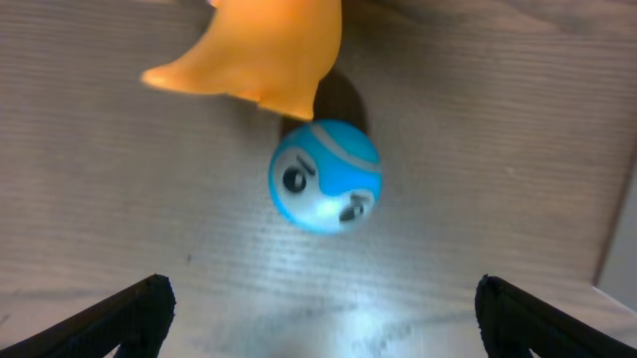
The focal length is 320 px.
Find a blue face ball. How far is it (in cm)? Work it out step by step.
Location: (325, 174)
Edges: (269, 176), (381, 176)
Size in the image = 381 - 269 = 112 px
Physical size ≈ 5.3 cm
Depth = focal length · physical size / size in the image = 320 · 5.3 / 112 = 15.1 cm
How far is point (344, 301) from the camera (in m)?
0.220
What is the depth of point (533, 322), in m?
0.073
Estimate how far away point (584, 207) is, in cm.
20.7
